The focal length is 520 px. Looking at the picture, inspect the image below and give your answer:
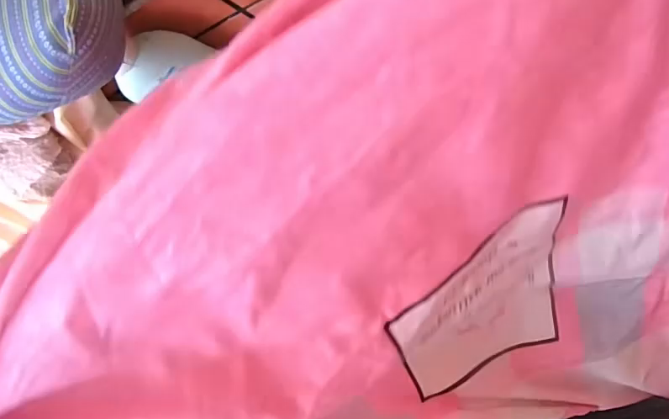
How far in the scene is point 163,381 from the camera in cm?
26.1

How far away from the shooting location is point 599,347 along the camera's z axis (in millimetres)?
413

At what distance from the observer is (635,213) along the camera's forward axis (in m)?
0.339

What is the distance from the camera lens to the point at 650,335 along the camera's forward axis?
41.7 cm

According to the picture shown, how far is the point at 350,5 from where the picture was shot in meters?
0.171

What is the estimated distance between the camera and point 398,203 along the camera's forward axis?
24.4cm

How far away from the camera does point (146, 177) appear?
186 mm

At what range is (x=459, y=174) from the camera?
0.247 m

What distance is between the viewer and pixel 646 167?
312mm

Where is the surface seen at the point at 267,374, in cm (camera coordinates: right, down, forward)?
(-4.1, 9.1, 28.4)
